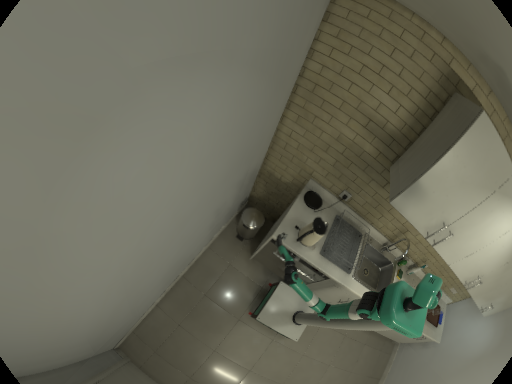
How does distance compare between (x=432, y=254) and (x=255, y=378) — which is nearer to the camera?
(x=432, y=254)

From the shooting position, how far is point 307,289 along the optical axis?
95.1 centimetres

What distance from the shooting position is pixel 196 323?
147.7 cm

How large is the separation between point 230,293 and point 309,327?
3.404 feet

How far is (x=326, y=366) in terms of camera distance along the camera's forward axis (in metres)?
1.394

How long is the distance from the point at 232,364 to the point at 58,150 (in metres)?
2.172

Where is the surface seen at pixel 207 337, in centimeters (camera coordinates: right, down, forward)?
(-49.7, 149.0, 141.8)

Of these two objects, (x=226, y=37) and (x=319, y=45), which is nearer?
(x=226, y=37)

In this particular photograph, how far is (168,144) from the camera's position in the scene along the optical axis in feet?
1.688

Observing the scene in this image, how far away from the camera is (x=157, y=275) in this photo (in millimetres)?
1094

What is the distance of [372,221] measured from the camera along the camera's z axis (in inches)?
55.62

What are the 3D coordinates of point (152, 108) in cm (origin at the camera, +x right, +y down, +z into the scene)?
(-25.7, -20.7, 37.2)

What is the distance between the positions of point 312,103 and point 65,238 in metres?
1.429

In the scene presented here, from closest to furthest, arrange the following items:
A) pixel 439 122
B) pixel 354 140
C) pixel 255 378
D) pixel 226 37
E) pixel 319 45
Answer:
1. pixel 226 37
2. pixel 439 122
3. pixel 319 45
4. pixel 354 140
5. pixel 255 378

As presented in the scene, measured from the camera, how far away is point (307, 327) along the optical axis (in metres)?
1.681

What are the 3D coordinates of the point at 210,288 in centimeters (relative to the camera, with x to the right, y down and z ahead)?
(-48.5, 102.9, 172.9)

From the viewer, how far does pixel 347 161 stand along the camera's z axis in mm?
1240

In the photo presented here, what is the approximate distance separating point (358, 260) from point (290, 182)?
94.1cm

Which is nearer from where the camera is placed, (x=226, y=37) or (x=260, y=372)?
(x=226, y=37)

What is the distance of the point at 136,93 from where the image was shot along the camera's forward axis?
0.992 feet

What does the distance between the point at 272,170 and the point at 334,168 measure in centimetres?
62.0

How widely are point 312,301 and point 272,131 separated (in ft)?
4.094

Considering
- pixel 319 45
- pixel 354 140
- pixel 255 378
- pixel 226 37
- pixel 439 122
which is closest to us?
pixel 226 37
